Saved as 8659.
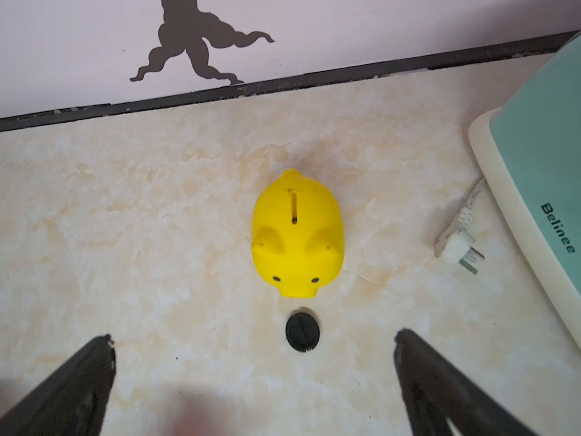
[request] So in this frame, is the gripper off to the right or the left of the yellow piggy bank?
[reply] Left.
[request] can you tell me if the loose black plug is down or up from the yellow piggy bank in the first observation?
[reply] Down.
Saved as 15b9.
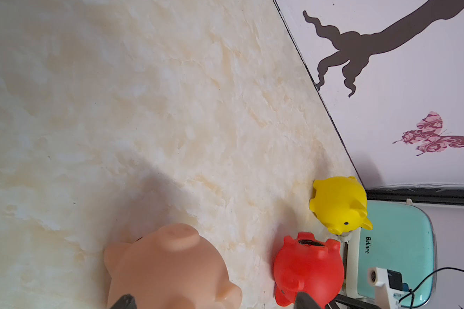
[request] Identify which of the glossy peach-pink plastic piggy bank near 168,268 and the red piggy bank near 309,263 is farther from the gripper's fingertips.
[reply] The red piggy bank.
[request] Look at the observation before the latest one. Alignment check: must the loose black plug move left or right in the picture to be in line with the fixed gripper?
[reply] Left.
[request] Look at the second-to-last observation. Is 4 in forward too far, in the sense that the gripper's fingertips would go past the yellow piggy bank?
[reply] No.
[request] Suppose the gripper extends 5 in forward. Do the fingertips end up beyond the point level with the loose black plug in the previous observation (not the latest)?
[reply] No.
